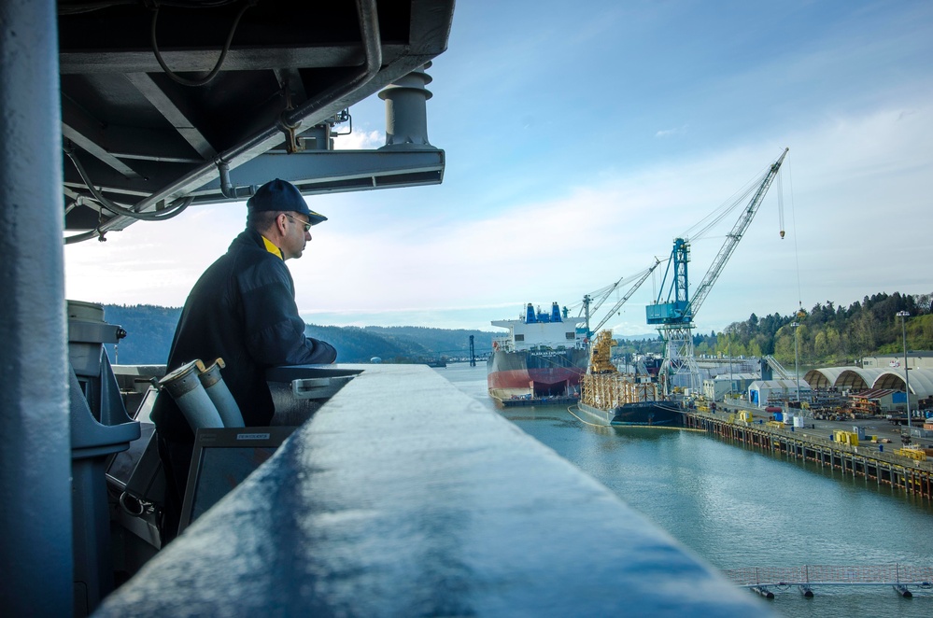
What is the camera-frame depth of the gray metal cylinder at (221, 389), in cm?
226.4
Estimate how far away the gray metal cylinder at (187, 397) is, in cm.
205.3
